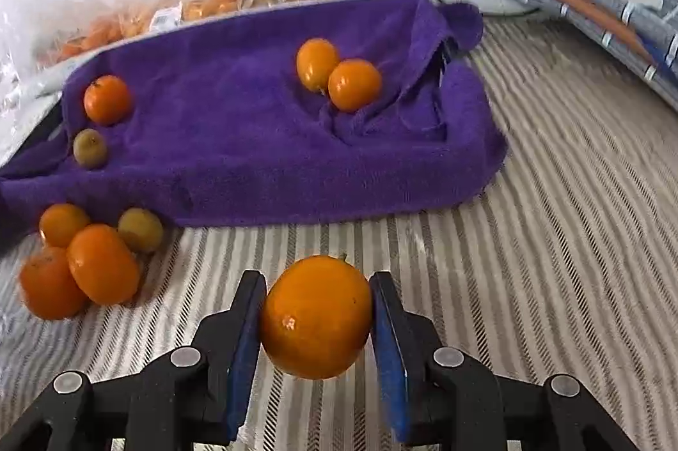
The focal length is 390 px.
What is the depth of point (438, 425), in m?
0.06
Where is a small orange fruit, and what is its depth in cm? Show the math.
Pixel: (353, 86)
Endpoints: (330, 96), (378, 70)
Apparent size = sqrt((378 - 330)**2 + (96 - 70)**2) = 55 px
Physical size ~ 3.3 cm
Distance from the camera = focal length * physical size / apparent size = 390 * 3.3 / 55 = 23.4 cm
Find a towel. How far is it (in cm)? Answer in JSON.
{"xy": [225, 141], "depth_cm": 24.6}
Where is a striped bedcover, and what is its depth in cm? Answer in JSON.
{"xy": [641, 265], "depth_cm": 13.3}
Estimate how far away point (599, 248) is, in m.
0.15
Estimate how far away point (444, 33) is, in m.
0.24
